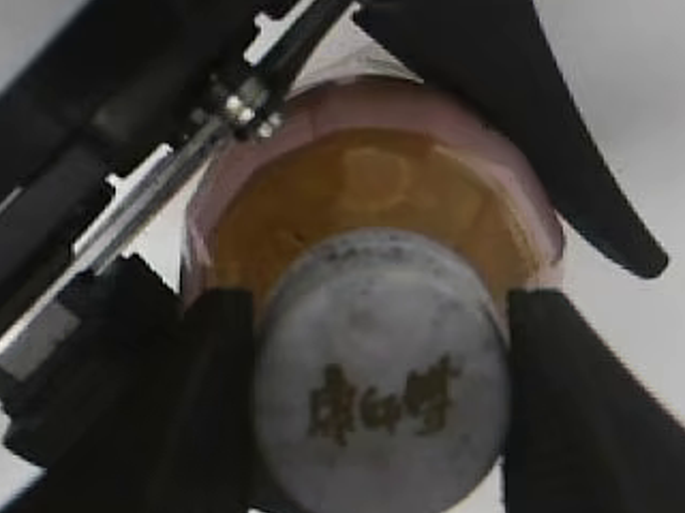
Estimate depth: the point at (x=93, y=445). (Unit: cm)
Close to 9 centimeters.
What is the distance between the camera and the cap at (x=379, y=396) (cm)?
Its depth is about 11 centimeters.
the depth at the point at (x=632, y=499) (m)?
Around 0.08 meters.
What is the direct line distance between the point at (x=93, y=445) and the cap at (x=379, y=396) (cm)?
Close to 3 centimeters.
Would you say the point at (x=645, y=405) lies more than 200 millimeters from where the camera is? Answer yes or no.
No.
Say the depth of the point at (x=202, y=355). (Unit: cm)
Around 10 centimeters.
